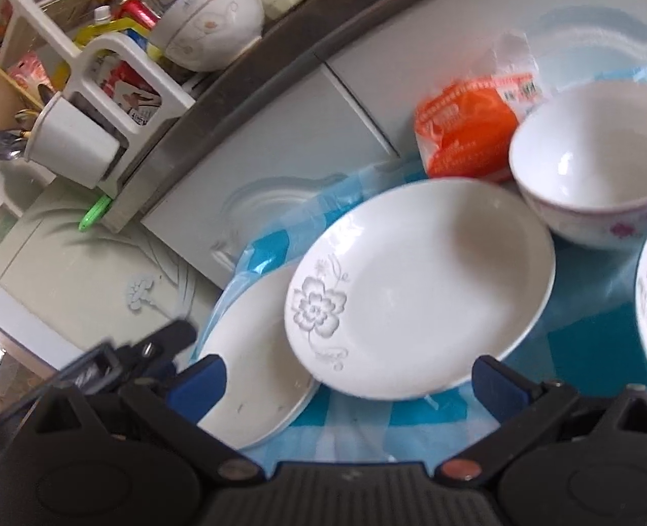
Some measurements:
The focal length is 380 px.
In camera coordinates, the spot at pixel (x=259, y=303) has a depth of 37 centimeters.
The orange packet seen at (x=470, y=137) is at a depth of 25 centimeters.
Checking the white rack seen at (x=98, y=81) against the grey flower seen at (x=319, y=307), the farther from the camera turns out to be the white rack.
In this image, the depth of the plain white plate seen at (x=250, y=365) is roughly 34 centimeters.
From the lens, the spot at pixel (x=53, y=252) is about 50 centimeters away.
